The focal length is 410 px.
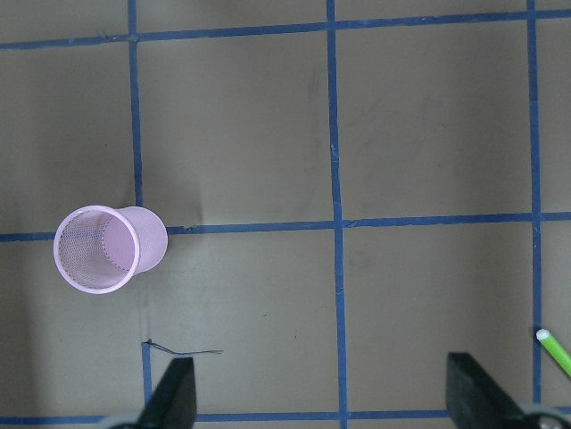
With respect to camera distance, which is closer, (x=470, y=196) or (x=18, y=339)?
(x=470, y=196)

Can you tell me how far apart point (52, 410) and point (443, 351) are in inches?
19.94

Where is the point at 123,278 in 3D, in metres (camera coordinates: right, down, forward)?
(-0.183, 0.071, 0.463)

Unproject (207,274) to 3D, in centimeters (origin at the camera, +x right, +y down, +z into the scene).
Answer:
(-10.0, 7.5, 51.9)

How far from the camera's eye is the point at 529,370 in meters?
0.506

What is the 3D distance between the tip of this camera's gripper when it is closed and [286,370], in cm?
38.5

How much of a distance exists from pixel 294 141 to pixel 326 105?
58mm

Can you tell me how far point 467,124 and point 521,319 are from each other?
0.245 m

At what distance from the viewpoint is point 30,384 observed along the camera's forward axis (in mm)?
537

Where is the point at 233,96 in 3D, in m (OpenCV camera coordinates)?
(-0.066, -0.144, 0.508)

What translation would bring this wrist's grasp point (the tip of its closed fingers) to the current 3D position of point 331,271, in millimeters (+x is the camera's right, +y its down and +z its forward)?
(43, 12, 352)

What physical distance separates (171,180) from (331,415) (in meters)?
0.355

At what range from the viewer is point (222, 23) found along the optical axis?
0.505 meters

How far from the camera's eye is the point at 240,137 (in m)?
0.510

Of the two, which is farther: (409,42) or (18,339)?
(18,339)

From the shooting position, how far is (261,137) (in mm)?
509

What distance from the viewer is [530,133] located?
0.494 m

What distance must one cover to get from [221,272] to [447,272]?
27.7cm

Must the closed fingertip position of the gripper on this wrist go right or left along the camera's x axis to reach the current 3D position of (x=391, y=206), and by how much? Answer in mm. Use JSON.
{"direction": "right", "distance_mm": 115}

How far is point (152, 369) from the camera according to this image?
1.731 feet

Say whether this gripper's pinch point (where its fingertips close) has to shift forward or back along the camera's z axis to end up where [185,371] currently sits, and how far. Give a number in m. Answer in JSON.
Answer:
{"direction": "back", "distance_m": 0.026}

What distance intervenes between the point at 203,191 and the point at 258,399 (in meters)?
0.269

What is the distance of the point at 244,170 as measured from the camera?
511mm

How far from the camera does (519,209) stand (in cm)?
49.8

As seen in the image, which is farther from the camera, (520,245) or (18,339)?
(18,339)
